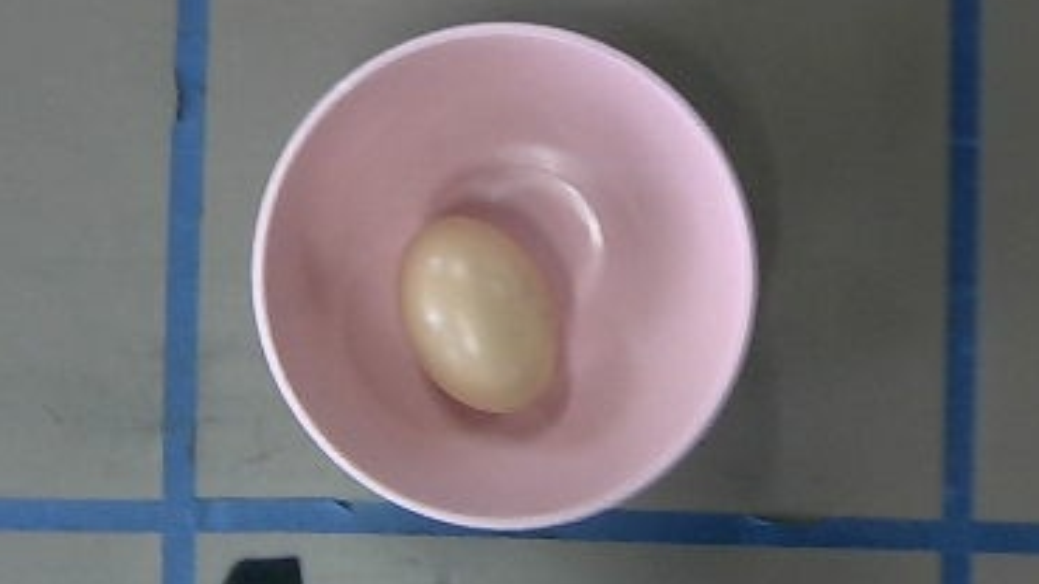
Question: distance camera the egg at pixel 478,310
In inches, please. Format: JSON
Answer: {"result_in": 14.7}

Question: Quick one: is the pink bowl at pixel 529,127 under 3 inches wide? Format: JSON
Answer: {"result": false}

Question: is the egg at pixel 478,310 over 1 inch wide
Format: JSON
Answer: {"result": true}

